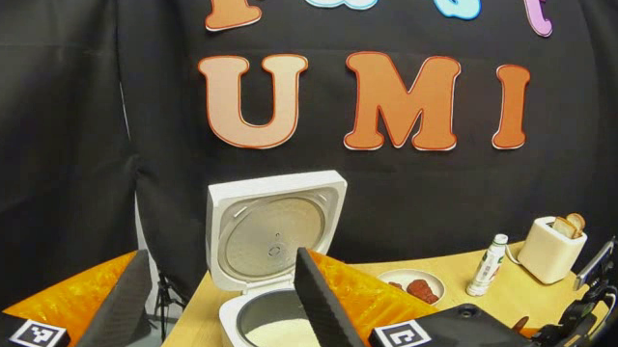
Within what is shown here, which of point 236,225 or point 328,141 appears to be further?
point 328,141

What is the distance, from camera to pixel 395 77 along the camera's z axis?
81.0cm

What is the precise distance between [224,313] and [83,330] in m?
0.434

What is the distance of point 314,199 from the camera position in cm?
47.0

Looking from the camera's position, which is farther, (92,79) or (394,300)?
(92,79)

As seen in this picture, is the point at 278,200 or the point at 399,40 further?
the point at 399,40

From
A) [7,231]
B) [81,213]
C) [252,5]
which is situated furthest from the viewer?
[252,5]

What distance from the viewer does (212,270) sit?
427mm

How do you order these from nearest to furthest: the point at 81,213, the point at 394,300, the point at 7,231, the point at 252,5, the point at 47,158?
the point at 394,300 → the point at 7,231 → the point at 47,158 → the point at 81,213 → the point at 252,5

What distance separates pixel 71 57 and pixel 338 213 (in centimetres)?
73.9

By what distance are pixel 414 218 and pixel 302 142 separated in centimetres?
45.6

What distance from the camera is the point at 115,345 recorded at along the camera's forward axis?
8.3cm

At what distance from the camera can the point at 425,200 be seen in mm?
928

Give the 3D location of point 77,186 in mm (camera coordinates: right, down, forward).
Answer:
(-547, 58, 595)

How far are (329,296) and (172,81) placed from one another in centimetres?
86.4

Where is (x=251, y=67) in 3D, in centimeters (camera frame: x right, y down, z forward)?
(-14.8, -32.6, 78.5)

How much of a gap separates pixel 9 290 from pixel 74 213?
11.41 inches

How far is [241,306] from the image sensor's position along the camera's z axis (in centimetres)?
47.0

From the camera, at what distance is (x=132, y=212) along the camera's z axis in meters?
0.847

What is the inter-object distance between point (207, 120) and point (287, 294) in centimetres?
58.7

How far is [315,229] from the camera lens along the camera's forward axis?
51.0 centimetres

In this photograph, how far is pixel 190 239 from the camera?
97.9 centimetres

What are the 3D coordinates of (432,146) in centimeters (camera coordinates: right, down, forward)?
(37.4, -7.4, 87.7)
